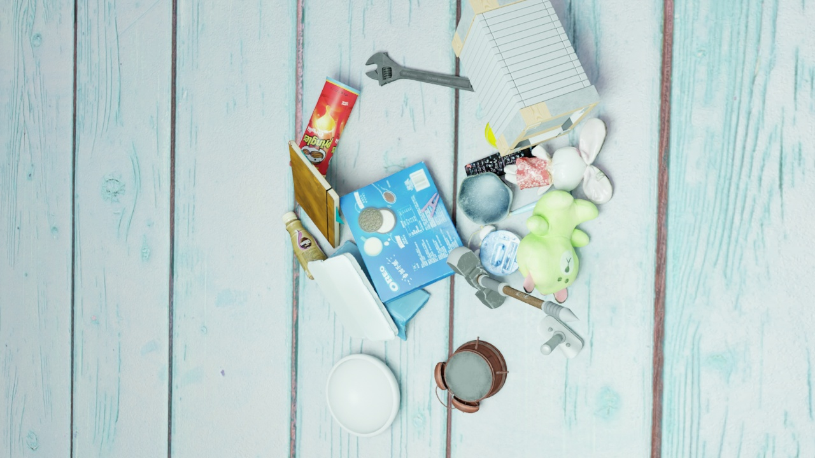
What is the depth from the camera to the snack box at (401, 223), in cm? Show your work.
Opposite edges: (382, 178), (430, 284)
True size across the line of sight ≈ 23.8 cm
Apparent size = √((430 − 382)² + (284 − 178)²) = 116 px
Focal length ≈ 580 px
Distance = focal length × true size / apparent size = 580 × 23.8 / 116 = 119.0 cm
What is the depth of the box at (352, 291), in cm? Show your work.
Opposite edges: (328, 258), (379, 341)
True size across the line of sight ≈ 20.4 cm
Apparent size = √((379 − 328)² + (341 − 258)²) = 97 px
Distance = focal length × true size / apparent size = 580 × 20.4 / 97 = 122.0 cm
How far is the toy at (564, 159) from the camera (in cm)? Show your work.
Opposite edges: (506, 180), (610, 180)
True size across the line of sight ≈ 19.2 cm
Apparent size = 610 − 506 = 104 px
Distance = focal length × true size / apparent size = 580 × 19.2 / 104 = 107.1 cm
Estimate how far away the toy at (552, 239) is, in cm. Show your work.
Opposite edges: (564, 190), (530, 293)
True size across the line of sight ≈ 19.8 cm
Apparent size = √((564 − 530)² + (293 − 190)²) = 108 px
Distance = focal length × true size / apparent size = 580 × 19.8 / 108 = 106.3 cm
